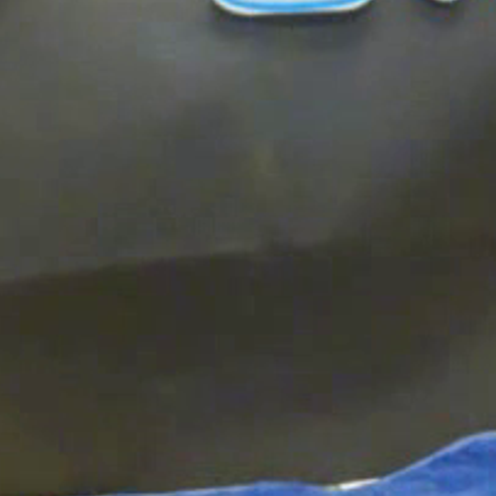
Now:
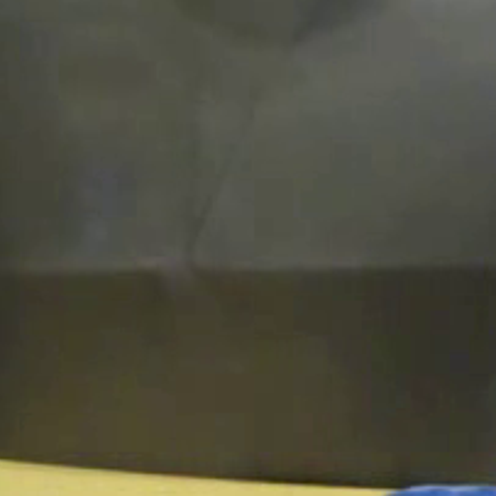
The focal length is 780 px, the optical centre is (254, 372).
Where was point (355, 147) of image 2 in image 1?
out of view
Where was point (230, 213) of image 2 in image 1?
out of view
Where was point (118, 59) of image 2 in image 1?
out of view
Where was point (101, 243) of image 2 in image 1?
out of view
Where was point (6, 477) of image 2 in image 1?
out of view
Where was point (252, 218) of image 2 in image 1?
out of view
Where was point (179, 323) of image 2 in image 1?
out of view
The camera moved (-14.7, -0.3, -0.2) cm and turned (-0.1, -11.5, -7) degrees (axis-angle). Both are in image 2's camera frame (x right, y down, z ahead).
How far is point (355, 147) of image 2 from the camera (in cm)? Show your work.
Same point in image 1: out of view, so can't triangulate
Depth by eye ≈ 56.2 cm
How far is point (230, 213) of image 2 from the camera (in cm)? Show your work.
Same point in image 1: out of view, so can't triangulate
Depth by eye ≈ 58.5 cm
